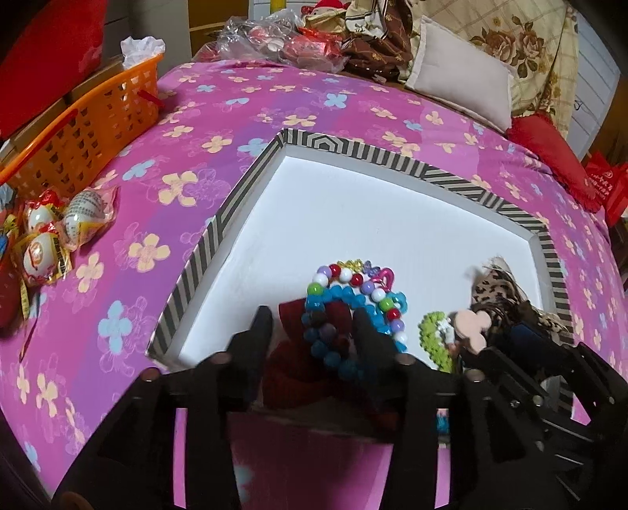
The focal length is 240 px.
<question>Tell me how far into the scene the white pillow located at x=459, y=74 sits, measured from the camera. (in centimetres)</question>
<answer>The white pillow located at x=459, y=74 sits about 50.2 cm away.</answer>
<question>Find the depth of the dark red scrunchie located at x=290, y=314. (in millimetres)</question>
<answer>About 141 mm.</answer>
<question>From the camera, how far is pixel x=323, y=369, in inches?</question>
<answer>Maybe 4.7 in.</answer>
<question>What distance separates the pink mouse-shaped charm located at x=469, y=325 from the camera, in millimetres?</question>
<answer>142 mm or so.</answer>
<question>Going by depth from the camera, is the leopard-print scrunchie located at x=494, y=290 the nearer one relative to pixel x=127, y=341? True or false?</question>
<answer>false</answer>
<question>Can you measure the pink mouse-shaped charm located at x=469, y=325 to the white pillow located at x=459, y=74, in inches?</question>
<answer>~32.4 in</answer>
